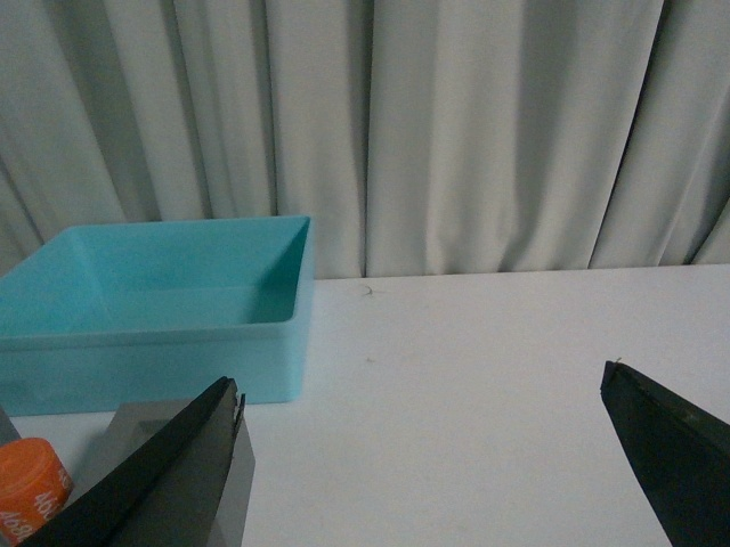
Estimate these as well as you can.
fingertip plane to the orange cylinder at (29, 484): 10.4 centimetres.
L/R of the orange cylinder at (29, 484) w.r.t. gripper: Left.
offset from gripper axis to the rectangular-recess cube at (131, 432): Left: 17.2 centimetres, down: 18.1 centimetres.
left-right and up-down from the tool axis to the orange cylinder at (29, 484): Left: 22.0 centimetres, down: 18.5 centimetres.
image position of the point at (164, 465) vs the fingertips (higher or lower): Lower.
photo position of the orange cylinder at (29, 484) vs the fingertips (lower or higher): Lower.
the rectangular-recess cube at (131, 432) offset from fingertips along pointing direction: 14.3 centimetres.
